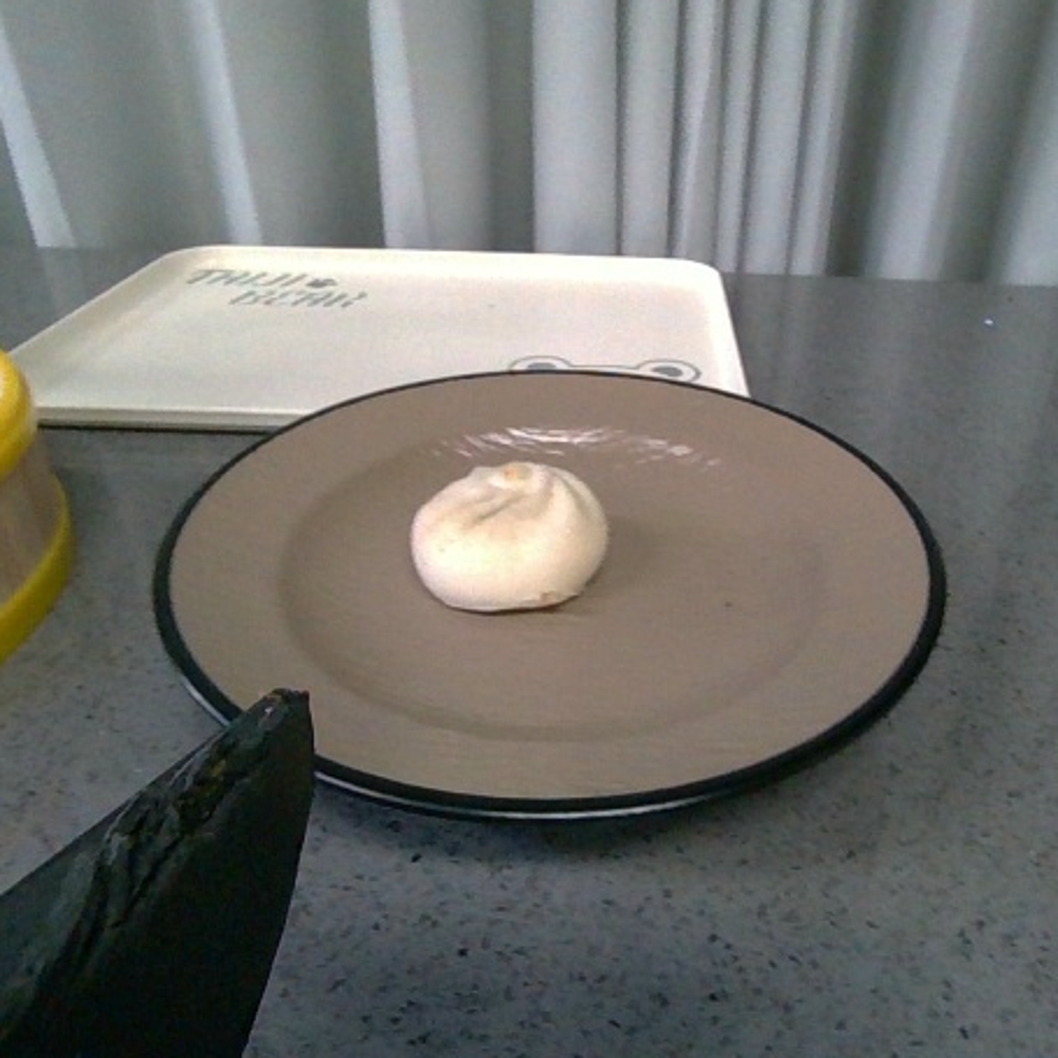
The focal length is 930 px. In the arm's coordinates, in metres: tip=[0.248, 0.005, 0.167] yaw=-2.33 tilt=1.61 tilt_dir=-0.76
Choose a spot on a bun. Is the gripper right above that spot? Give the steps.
Bun: at (512, 535)
Where the gripper would land: below the picture
Gap right in the picture ≈ -0.033 m
Gap up in the picture ≈ 0.149 m
Picture right, in the arm's axes = (cos(yaw), sin(yaw)) = (cos(-2.33), sin(-2.33)) = (-0.688, -0.725)
Picture up, in the arm's axes = (-sin(yaw), cos(yaw)) = (0.725, -0.688)
Move = gap right × picture right + gap up × picture up = -0.033 × (-0.688, -0.725) + 0.149 × (0.725, -0.688) = (0.131, -0.079) m
Goal = tip + move = (0.248, 0.005) + (0.131, -0.079) = (0.379, -0.074) m
Distance to move = √(0.131² + (-0.079)²) = 0.153 m
Lined up (within 0.02 m)? 0.153 ≥ 0.02, so no
